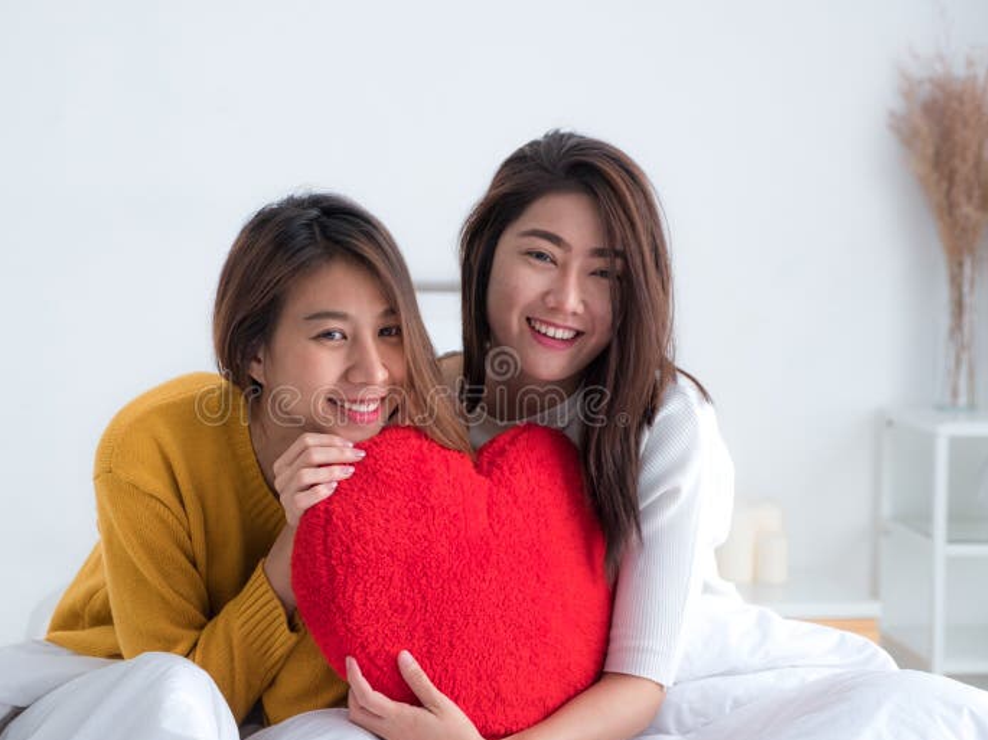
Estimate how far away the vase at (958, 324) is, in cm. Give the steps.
Opposite edges: (962, 259), (955, 411)
Actual span: about 38.6 cm
Span in the image = sqrt((962 - 955)^2 + (411 - 259)^2) = 152 px
Focal length: about 1070 px
Depth = focal length * actual span / span in the image = 1070 * 38.6 / 152 = 271.7 cm
